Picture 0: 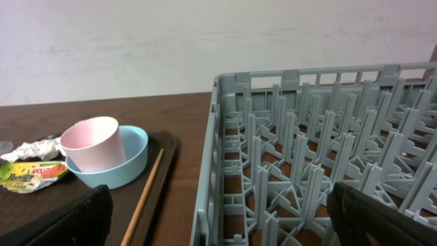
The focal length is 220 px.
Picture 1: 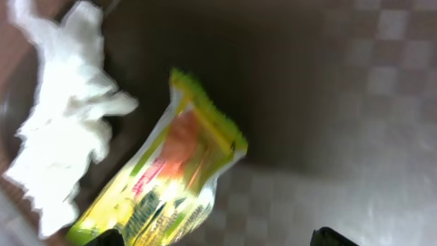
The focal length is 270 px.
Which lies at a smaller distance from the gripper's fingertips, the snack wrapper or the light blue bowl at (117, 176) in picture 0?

The light blue bowl

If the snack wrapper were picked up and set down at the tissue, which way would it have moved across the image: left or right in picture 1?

Left

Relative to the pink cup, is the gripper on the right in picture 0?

Yes

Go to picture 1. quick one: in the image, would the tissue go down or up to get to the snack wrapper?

Down

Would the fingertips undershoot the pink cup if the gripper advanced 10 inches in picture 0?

No

